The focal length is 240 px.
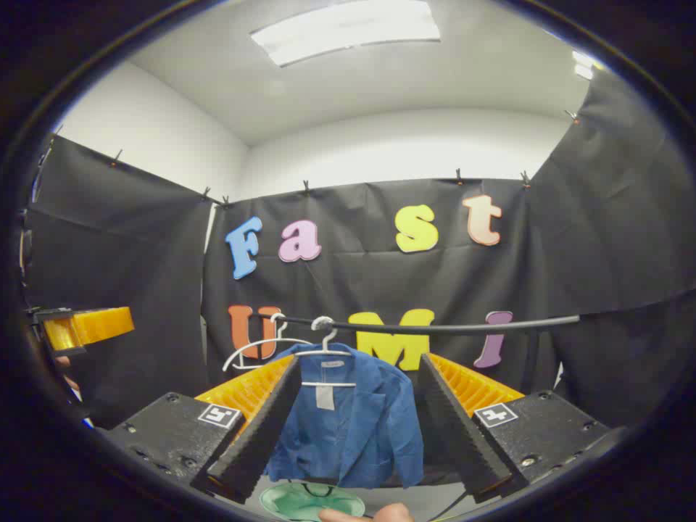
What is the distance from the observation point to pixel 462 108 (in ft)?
5.06

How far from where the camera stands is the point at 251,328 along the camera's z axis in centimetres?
99.0

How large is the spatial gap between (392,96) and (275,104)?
105.4 centimetres

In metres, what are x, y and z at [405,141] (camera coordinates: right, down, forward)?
(0.434, -1.051, 1.551)

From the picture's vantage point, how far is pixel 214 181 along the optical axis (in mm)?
1732

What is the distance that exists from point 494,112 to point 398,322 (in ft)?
7.64

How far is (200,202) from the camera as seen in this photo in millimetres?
1057

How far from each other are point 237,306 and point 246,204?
2.052 feet

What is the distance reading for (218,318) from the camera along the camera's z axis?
40.77 inches

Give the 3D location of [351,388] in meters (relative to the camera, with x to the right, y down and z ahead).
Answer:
(0.006, 0.329, 0.460)

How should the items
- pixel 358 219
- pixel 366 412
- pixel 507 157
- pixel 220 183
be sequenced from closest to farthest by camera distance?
pixel 366 412 < pixel 358 219 < pixel 507 157 < pixel 220 183

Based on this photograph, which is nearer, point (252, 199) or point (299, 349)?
point (299, 349)

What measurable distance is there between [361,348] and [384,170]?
1320mm

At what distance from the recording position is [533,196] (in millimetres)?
856

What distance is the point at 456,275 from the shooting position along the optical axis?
89.3 centimetres

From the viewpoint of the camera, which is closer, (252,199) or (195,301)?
(195,301)

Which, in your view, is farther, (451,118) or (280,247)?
(451,118)

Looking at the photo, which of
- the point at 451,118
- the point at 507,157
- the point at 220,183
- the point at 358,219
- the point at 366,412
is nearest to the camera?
the point at 366,412

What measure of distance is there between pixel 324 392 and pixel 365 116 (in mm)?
2242

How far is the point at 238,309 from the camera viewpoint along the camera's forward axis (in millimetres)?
1029

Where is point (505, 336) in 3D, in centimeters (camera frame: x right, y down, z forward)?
(67.9, 36.9, 79.1)

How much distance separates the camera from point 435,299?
89.1cm

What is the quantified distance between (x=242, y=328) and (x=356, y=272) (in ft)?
2.06
